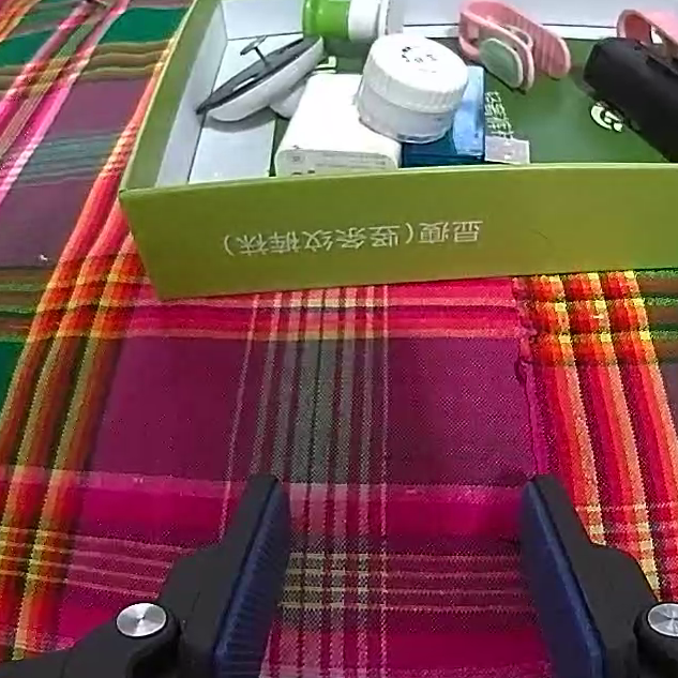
What would you say the width of the white bottle cap seen at (410, 81) is?
Answer:
about 1.0 inches
Could you estimate how far the green box seen at (547, 217) is from the camera?
Answer:
about 5.8 inches
